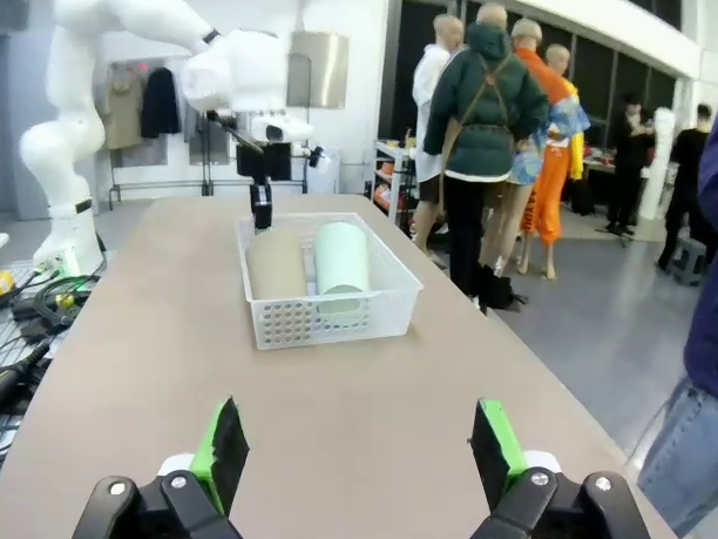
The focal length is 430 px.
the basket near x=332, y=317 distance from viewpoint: 494 millimetres
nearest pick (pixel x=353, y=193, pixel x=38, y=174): pixel x=38, y=174
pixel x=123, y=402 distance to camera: 383 millimetres
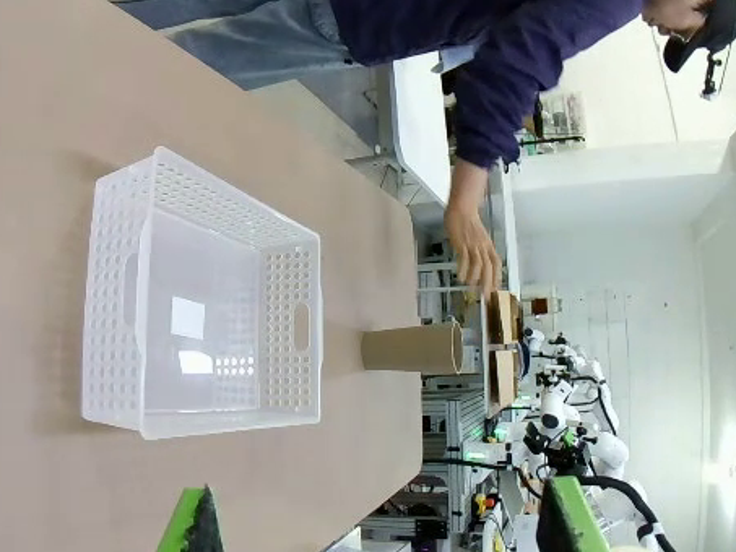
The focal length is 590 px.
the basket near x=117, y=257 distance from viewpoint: 468 millimetres
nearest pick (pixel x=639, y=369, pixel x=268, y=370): pixel x=268, y=370
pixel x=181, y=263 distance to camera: 625 millimetres
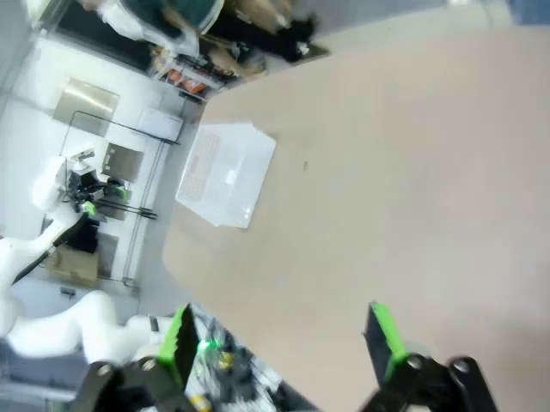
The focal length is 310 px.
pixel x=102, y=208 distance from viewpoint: 3393 millimetres
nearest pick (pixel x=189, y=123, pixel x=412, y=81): pixel x=412, y=81
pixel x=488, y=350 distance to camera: 254 millimetres
